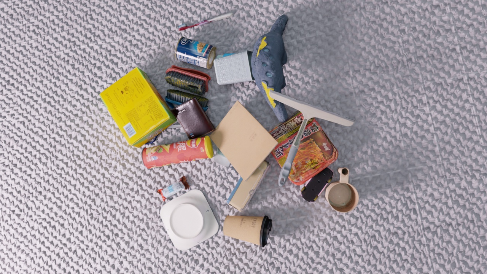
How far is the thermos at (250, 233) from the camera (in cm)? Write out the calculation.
Edges: (225, 219), (269, 234)
True span parallel to the image plane ≈ 14.1 cm
Span in pixels = √((269 - 225)² + (234 - 219)²) = 46 px
Focal length ≈ 350 px
Distance from the camera = focal length × true span / span in pixels = 350 × 14.1 / 46 = 107.3 cm
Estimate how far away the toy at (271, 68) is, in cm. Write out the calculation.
Edges: (281, 15), (281, 122)
True span parallel to the image plane ≈ 31.7 cm
Span in pixels = 122 - 15 = 107 px
Distance from the camera = focal length × true span / span in pixels = 350 × 31.7 / 107 = 103.7 cm
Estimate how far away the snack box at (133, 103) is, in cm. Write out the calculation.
Edges: (116, 80), (156, 136)
True span parallel to the image plane ≈ 21.8 cm
Span in pixels = √((156 - 116)² + (136 - 80)²) = 69 px
Distance from the camera = focal length × true span / span in pixels = 350 × 21.8 / 69 = 110.6 cm
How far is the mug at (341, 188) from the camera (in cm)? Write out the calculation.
Edges: (341, 167), (341, 212)
True span parallel to the image plane ≈ 13.0 cm
Span in pixels = 212 - 167 = 45 px
Distance from the camera = focal length × true span / span in pixels = 350 × 13.0 / 45 = 101.1 cm
